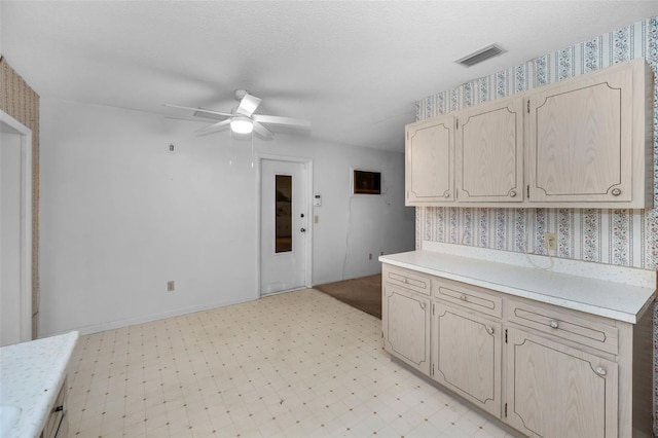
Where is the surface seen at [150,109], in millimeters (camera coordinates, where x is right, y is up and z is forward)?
(-1889, 1160, 3090)

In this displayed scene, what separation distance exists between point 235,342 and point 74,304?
1.68 metres

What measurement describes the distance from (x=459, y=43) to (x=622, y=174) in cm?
117

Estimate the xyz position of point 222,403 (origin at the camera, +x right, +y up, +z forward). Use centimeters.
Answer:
(-71, -123, 194)

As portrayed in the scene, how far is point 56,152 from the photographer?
280 centimetres

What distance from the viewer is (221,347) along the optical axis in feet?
8.80

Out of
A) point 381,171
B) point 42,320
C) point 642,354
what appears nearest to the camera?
point 642,354

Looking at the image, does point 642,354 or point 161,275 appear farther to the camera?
point 161,275

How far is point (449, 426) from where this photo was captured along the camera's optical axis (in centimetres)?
174

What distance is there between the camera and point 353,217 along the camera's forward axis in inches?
195

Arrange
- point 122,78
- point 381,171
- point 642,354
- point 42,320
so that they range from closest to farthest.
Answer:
point 642,354
point 122,78
point 42,320
point 381,171

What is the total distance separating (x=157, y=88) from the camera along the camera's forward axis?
254cm

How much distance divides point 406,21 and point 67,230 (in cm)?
346

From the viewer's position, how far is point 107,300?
304 centimetres

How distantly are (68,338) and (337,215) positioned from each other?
384 centimetres

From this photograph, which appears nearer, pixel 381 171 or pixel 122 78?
pixel 122 78

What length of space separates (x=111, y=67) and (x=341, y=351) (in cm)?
290

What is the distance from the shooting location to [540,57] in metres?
2.03

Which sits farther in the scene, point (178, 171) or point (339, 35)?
point (178, 171)

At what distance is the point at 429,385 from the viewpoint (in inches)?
83.5

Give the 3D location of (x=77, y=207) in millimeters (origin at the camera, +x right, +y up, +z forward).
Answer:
(-2495, 117, 2896)

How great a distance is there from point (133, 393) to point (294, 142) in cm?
329

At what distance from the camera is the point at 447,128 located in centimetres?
229
